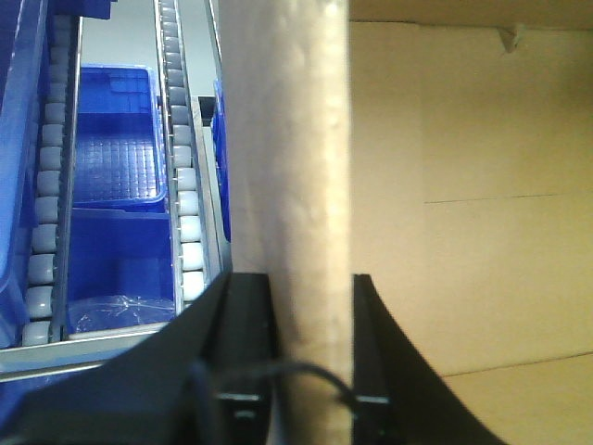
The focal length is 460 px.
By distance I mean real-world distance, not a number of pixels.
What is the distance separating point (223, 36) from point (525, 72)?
1.025 feet

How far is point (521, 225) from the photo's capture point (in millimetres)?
360

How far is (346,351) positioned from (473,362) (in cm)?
29.9

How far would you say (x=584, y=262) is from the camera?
0.37 meters

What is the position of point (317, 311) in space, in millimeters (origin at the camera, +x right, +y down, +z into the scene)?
(6, 21, 88)

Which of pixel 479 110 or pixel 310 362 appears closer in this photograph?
pixel 310 362

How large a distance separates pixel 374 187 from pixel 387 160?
22 mm

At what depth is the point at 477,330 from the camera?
1.131 feet

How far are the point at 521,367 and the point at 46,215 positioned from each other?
47.6 centimetres

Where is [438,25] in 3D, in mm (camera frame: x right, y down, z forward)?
(114, -131, 341)

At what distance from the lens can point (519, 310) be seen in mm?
355

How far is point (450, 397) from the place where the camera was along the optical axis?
74 mm

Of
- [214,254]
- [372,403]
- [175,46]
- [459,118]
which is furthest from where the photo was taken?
[175,46]

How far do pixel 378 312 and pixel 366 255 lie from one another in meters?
0.23

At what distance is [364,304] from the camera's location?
101 millimetres

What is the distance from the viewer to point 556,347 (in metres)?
0.36

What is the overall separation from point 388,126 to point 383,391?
0.28m

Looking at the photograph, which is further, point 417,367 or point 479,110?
point 479,110

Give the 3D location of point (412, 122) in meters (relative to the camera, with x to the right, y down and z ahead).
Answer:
(0.094, -0.058, 0.337)

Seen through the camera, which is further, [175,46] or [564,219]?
[175,46]

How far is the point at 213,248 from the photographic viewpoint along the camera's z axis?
502mm

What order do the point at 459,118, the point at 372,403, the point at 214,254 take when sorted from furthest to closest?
the point at 214,254, the point at 459,118, the point at 372,403

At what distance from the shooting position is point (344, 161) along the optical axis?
85 mm
